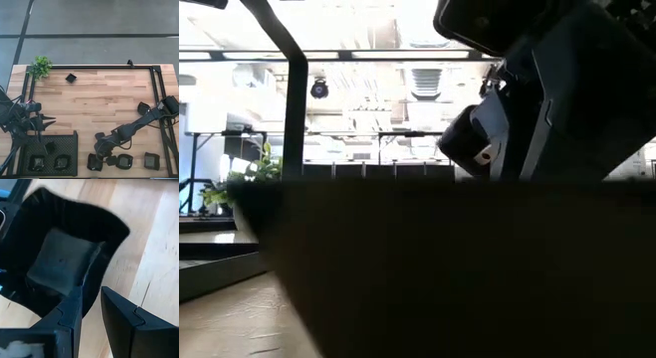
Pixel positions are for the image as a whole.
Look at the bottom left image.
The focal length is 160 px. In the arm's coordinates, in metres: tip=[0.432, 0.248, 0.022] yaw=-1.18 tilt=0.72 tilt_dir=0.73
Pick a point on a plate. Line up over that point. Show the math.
Plate: pixel (55, 263)
Spot straight below the gripper: (101, 299)
Error right in the image: about -0.041 m
Error up in the image: about 0.033 m
Image right, in the arm's axes = (cos(yaw), sin(yaw)) = (cos(-1.18), sin(-1.18)) = (0.381, -0.925)
Image up, in the arm's axes = (-sin(yaw), cos(yaw)) = (0.925, 0.381)
Move = error right * image right + error up * image up = -0.041 * (0.381, -0.925) + 0.033 * (0.925, 0.381) = (0.015, 0.050) m
Target = tip + move = (0.432, 0.248) + (0.015, 0.050) = (0.447, 0.298) m
Length of the move = sqrt(0.015^2 + 0.050^2) = 0.052 m
Lined up before the move (within 0.02 m)? 0.052 >= 0.02, so no
